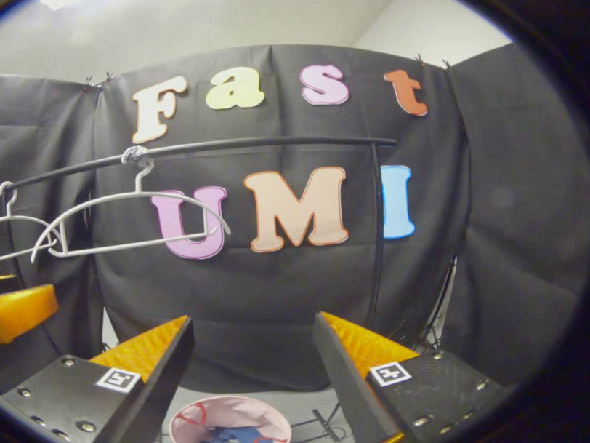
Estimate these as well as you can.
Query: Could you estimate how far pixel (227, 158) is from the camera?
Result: 76.7 centimetres.
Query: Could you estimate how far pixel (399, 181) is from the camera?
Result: 81.0 centimetres.
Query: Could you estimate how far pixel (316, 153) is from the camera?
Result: 78.9 centimetres.
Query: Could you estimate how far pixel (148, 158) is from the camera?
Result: 32.1 centimetres.
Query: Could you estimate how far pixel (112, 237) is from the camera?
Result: 76.0 centimetres.
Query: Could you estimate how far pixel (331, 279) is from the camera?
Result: 84.6 centimetres.
